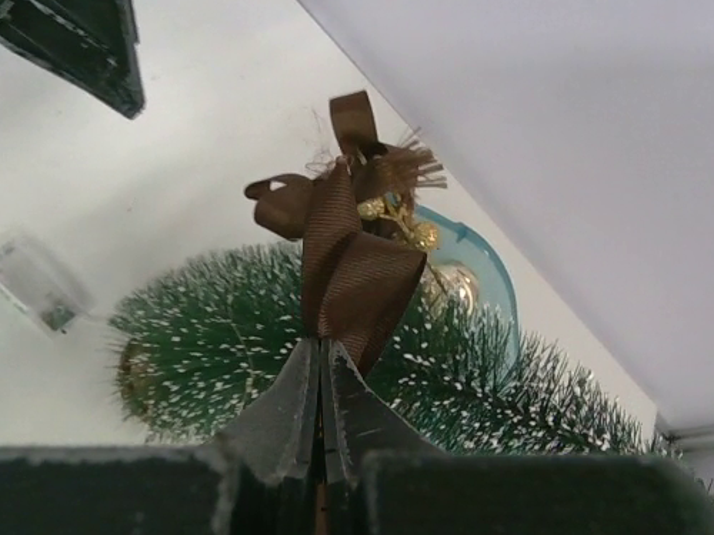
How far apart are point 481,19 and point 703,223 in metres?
0.366

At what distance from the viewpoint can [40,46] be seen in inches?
9.88

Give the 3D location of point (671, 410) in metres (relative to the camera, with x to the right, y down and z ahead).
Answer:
(0.487, 0.222, 0.881)

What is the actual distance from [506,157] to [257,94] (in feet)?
1.136

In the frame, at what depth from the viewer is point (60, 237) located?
456mm

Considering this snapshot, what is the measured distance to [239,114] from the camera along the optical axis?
24.60 inches

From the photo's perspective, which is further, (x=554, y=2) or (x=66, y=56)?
(x=554, y=2)

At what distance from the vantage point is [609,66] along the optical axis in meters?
0.654

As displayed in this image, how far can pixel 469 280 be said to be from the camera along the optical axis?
62.7 cm

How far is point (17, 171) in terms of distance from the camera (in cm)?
45.6

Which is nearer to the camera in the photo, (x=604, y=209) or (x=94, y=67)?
(x=94, y=67)

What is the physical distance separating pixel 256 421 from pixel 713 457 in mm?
978

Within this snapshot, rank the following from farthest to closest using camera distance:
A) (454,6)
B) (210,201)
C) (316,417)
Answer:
(454,6) → (210,201) → (316,417)

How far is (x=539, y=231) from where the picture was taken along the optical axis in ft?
2.681

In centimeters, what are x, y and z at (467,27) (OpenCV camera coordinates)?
(13.5, -29.6, 70.6)

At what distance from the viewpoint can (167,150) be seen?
0.551 metres

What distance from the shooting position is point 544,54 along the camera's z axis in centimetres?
68.1

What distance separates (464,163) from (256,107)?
0.320 metres

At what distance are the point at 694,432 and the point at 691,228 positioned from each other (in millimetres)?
367

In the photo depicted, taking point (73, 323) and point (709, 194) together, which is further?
point (709, 194)

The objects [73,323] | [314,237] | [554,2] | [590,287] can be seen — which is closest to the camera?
[314,237]

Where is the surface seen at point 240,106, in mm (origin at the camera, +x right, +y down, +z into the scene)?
(-133, -182, 631)

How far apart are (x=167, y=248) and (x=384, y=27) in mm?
447
